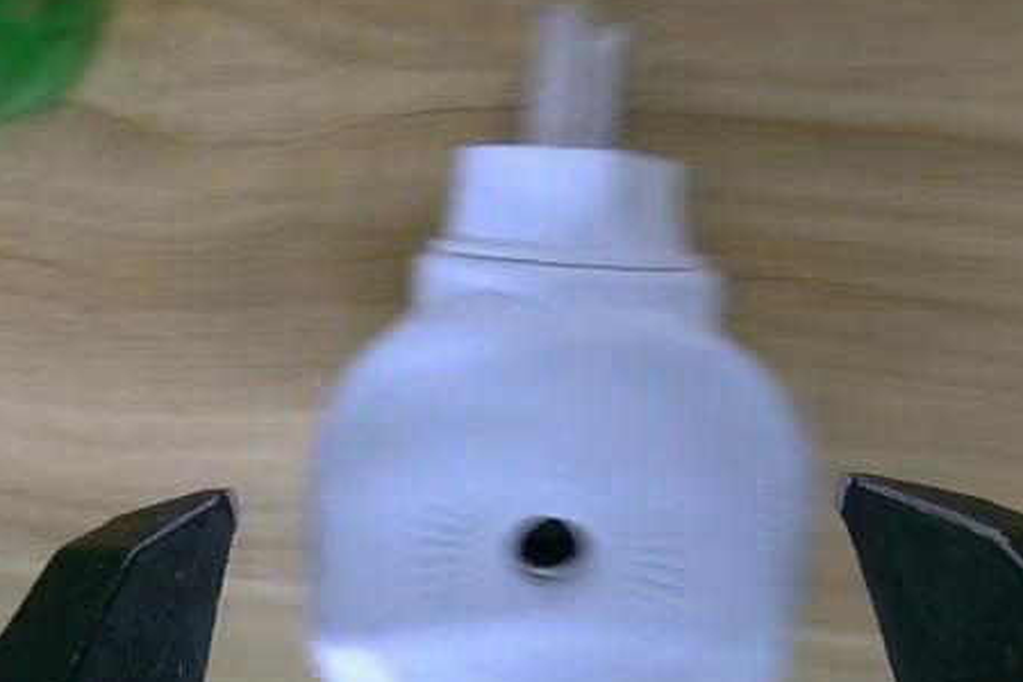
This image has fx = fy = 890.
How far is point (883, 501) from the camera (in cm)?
9.2
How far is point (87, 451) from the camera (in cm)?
15.3
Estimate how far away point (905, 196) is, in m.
0.124
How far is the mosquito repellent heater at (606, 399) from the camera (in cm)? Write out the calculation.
Actual span ≈ 5.1 cm
Edges: (340, 379), (791, 413)
Span in the image = √((791 − 340)² + (413 − 379)²) = 452 px
Distance from the camera = focal length × actual span ÷ span in the image = 890 × 5.1 ÷ 452 = 10.0 cm
